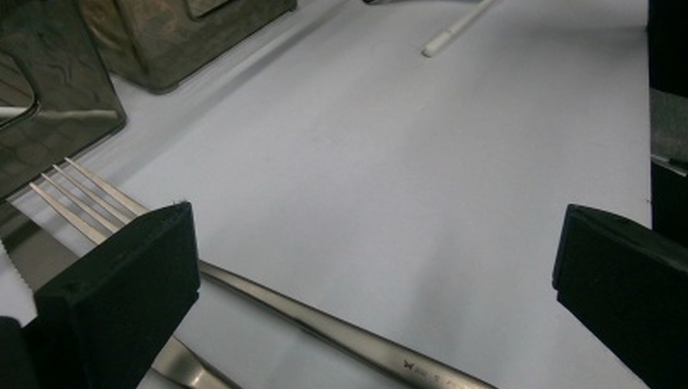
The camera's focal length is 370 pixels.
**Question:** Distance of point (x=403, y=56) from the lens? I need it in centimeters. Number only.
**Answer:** 26

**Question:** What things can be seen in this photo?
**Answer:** A fork, other metal cutlery, smoky translucent containers, a thin white stick and black gripper fingers

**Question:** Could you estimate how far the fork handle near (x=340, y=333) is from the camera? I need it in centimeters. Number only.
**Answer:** 14

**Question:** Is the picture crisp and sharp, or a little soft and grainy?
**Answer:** A little soft and grainy

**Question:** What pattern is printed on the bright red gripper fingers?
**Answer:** The gripper fingers are black, with no visible print

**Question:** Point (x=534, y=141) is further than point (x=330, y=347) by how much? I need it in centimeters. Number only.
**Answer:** 8

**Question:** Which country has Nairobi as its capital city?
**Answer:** Nairobi is the capital of Kenya.

